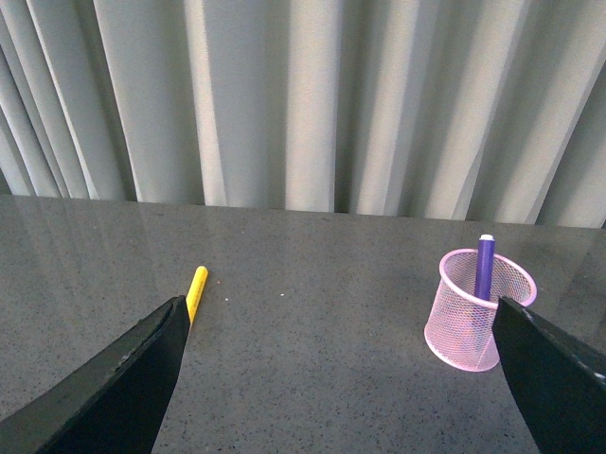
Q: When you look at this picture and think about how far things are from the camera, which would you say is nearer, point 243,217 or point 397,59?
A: point 397,59
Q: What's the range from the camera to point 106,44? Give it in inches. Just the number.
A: 20.2
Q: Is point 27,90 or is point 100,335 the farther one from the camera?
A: point 27,90
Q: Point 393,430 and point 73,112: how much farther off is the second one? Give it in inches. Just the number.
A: 9.7
